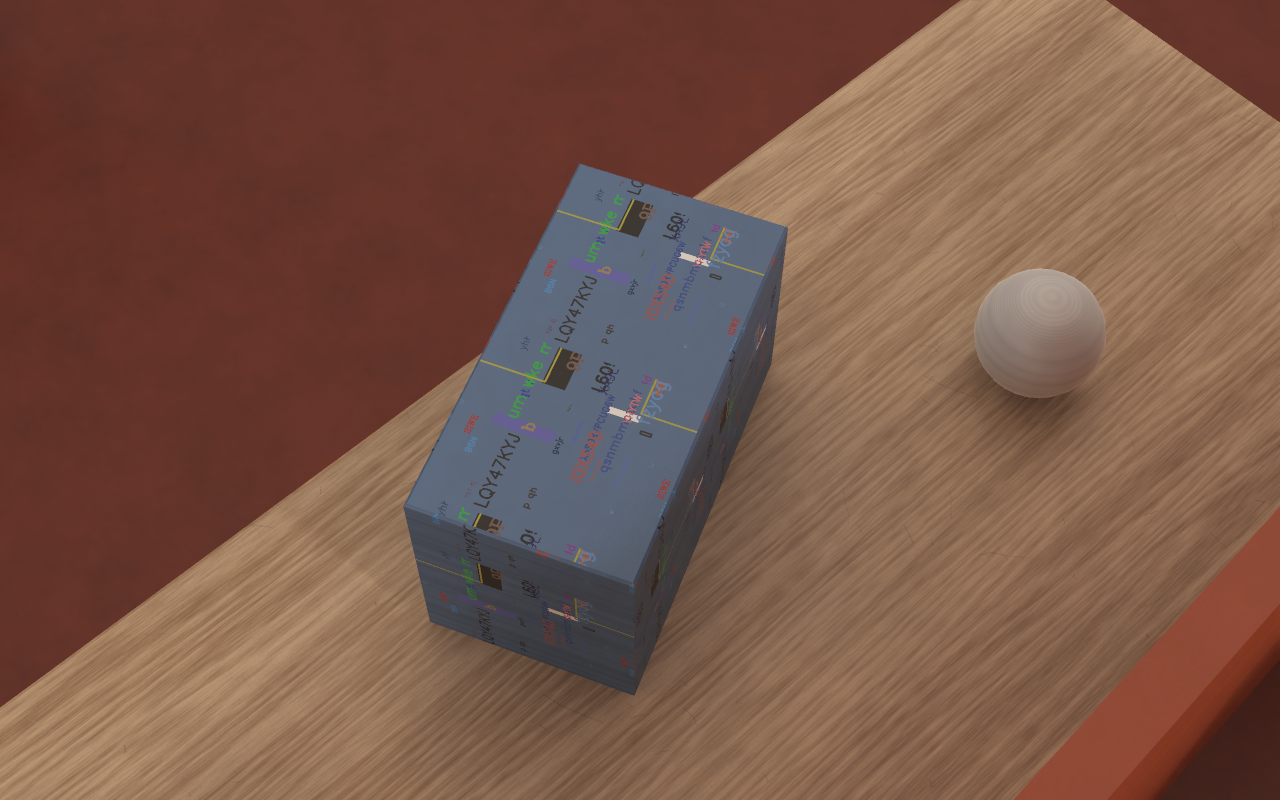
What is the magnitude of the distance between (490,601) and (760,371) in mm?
116

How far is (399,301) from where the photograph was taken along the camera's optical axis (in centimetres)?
153.6

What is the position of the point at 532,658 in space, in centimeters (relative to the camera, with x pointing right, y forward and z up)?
(-3.1, 51.5, -7.4)

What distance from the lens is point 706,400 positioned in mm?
476

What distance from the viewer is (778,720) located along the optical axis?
507 millimetres

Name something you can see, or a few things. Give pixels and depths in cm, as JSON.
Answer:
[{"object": "box", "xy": [598, 427], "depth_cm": 47.2}]

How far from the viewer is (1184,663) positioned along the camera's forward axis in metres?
0.279

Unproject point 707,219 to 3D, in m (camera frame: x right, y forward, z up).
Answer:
(0.019, 0.508, 0.051)

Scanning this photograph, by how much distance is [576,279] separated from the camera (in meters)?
0.497

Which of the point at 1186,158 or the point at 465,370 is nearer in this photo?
the point at 465,370

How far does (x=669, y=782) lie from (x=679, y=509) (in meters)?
0.079

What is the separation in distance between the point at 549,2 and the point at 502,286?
0.334m

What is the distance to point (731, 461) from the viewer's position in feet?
1.807

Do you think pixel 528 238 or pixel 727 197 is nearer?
pixel 727 197

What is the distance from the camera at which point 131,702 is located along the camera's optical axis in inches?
20.04

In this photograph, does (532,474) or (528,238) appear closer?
(532,474)

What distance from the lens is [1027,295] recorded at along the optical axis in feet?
1.760

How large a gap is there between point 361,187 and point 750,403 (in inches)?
43.45
